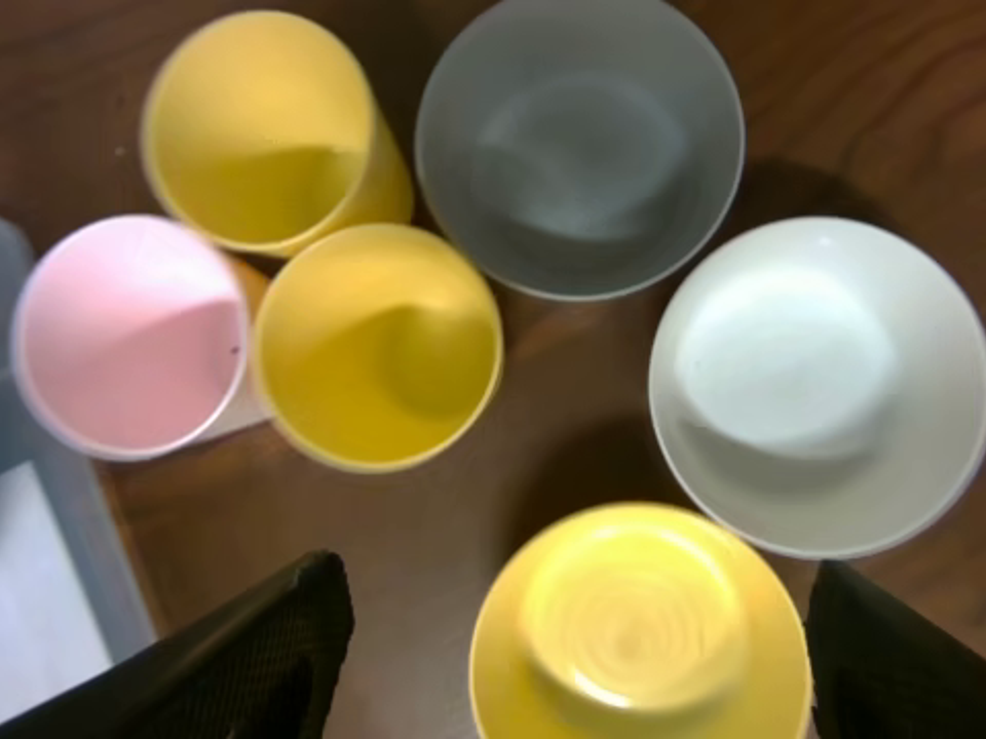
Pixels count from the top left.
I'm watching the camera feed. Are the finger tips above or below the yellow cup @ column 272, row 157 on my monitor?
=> below
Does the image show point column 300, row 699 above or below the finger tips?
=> below
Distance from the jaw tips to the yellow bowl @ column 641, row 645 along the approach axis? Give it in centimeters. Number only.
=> 13.1
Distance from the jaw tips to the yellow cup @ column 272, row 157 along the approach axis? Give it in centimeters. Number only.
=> 20.4
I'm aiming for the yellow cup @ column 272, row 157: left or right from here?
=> left
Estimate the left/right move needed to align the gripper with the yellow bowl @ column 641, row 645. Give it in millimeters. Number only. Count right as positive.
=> 29
